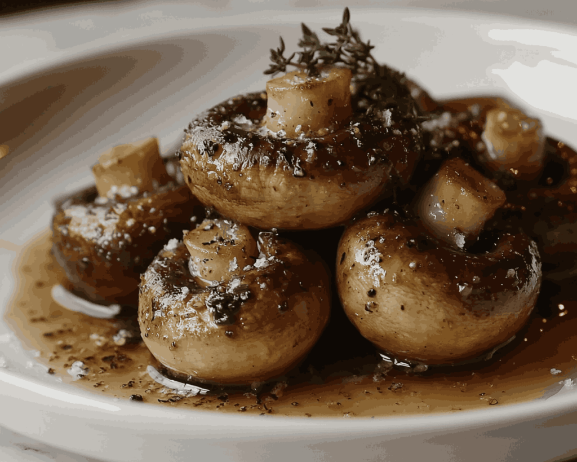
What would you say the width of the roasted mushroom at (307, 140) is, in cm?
Somewhere near 4.7cm.
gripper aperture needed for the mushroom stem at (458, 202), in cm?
Close to 1.4cm.
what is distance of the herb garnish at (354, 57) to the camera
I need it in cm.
Estimated at 16.6cm.
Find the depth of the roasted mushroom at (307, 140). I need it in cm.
Roughly 14.8cm from the viewpoint.
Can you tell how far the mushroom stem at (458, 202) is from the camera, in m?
Roughly 0.151m from the viewpoint.
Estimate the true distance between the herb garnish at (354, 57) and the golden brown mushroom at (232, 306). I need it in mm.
Somewhere around 62mm.
